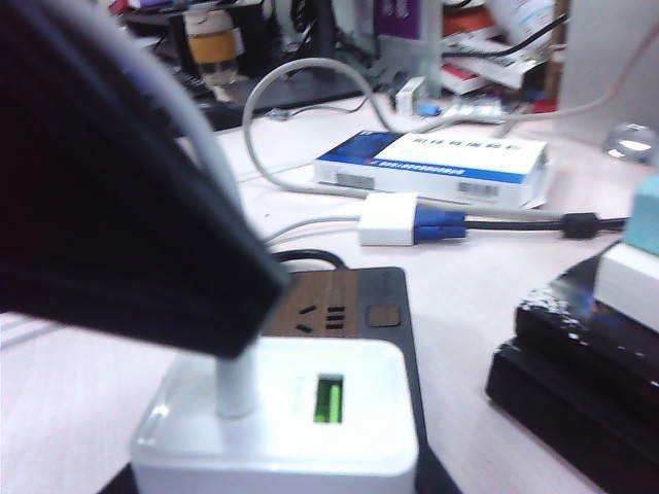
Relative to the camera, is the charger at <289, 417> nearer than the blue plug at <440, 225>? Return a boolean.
true
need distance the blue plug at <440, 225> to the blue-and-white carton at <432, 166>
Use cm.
8.7
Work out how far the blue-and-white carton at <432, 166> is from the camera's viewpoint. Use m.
0.401
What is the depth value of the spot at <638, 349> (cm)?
16.8
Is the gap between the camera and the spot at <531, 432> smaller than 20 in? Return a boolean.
true
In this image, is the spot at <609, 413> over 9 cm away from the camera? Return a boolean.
true
